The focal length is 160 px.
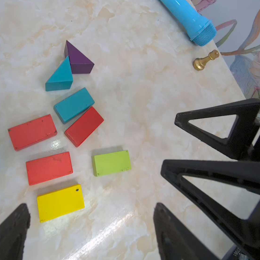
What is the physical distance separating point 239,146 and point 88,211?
20.4cm

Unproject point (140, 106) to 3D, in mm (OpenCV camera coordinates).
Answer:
(17, -44, 317)

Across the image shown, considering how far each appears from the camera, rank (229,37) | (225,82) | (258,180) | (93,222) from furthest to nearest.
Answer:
(229,37) > (225,82) > (93,222) > (258,180)

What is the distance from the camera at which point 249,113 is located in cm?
19.4

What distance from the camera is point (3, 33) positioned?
20.9cm

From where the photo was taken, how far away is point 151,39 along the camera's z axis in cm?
36.8

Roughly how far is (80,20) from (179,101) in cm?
25.5

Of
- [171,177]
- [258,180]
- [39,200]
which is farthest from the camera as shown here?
[39,200]

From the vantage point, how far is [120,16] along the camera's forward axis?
0.34 metres

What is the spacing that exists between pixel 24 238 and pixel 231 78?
545 millimetres

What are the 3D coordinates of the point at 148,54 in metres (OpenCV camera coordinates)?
(0.036, -0.154, 0.355)

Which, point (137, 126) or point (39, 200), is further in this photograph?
point (137, 126)

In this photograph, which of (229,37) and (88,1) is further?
(229,37)

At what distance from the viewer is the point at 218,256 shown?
337 millimetres

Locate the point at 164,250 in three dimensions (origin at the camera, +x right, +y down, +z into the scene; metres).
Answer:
(0.017, 0.059, 0.092)

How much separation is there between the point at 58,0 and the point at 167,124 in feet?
1.02

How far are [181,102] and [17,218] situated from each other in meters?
0.36

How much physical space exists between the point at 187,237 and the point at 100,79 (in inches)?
10.05

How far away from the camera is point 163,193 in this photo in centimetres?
30.4

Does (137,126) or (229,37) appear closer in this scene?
(137,126)

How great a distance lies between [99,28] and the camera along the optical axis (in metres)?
0.30

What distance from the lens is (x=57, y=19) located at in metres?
0.26

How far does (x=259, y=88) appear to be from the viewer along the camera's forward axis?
20.32 inches
